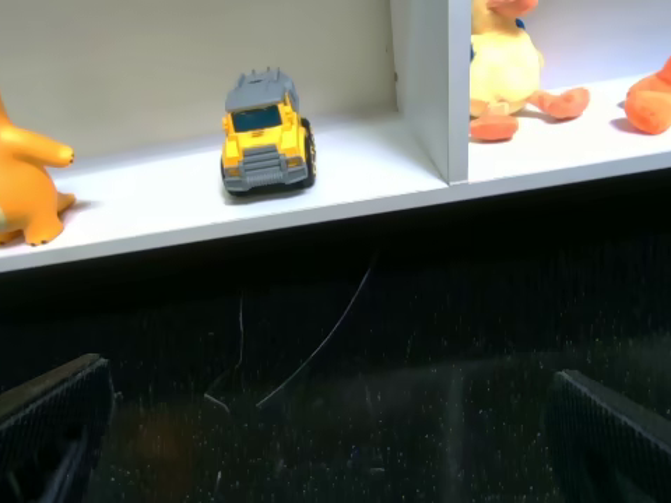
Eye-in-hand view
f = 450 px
Q: Find the distance between pixel column 561, row 32 and the camera.
A) 18.0 cm B) 185.9 cm C) 39.3 cm D) 85.4 cm
A: C
Q: I want the one farther from the camera, pixel column 13, row 206 or pixel column 70, row 185.
A) pixel column 70, row 185 B) pixel column 13, row 206
A: A
Q: Report the depth value at pixel column 59, row 210.
A) 50.8 cm B) 34.1 cm
A: B
Q: depth from camera for pixel column 628, row 327
A) 10.5 cm B) 17.7 cm C) 29.8 cm D) 6.2 cm
A: C
